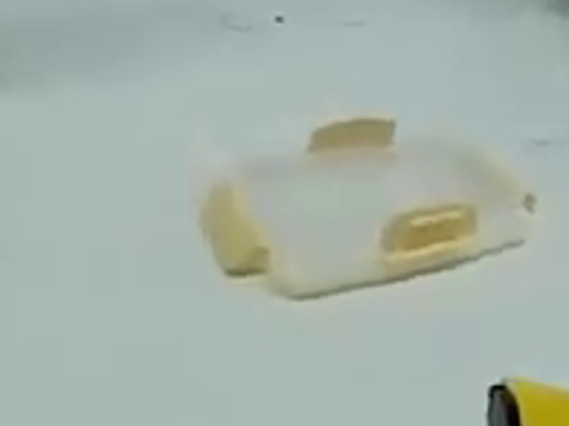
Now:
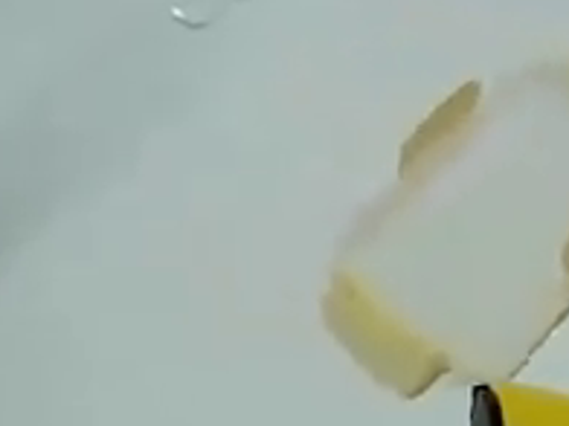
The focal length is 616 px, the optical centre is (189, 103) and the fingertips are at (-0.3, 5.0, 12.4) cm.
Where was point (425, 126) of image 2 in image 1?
[338, 126]
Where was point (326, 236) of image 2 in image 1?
[234, 166]
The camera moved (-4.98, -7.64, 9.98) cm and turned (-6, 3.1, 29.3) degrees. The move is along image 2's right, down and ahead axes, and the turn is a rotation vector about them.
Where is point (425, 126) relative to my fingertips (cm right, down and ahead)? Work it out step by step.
Same point in image 1: (338, 126)
Lens distortion: noticeable, but triangulation still works here
Without the rotation = (338, 126) rotated by (6, -3.1, -29.3) degrees = (282, -3)
Disparity in x = 282 - 425 = -143 px
Pixels from centre = 282 - 189 = 93 px
Depth = (focal length * move right - pixels from centre * move ahead) / disparity = (616 * (-4.98) - 93 * 9.98) / (-143) = (-3067.68 - 928.14) / (-143) = -3995.82 / (-143) = 27.9 cm
Right of the camera ~ 11.3 cm
Down from the camera ~ 1.1 cm
Offset = (right, down, depth) - fingertips = (11.3, 1.1, 27.9) - (-0.3, 5.0, 12.4) = (11.6, -3.9, 15.5) cm
Between the fingers? no
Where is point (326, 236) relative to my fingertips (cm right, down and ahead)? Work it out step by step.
Same point in image 1: (234, 166)
Lens distortion: small
Without the rotation = (234, 166) rotated by (6, -3.1, -29.3) degrees = (211, 82)
Disparity in y = 82 - 236 = -154 px
Pixels from centre = 82 - 103 = -21 px
Depth = (focal length * move down - pixels from centre * move ahead) / disparity = (616 * (-7.64) - (-21) * 9.98) / (-154) = (-4706.24 - (-209.58)) / (-154) = -4496.66 / (-154) = 29.2 cm
Right of the camera ~ 6.7 cm
Down from the camera ~ 6.5 cm
Offset = (right, down, depth) - fingertips = (6.7, 6.5, 29.2) - (-0.3, 5.0, 12.4) = (7.0, 1.5, 16.8) cm
Between the fingers? no
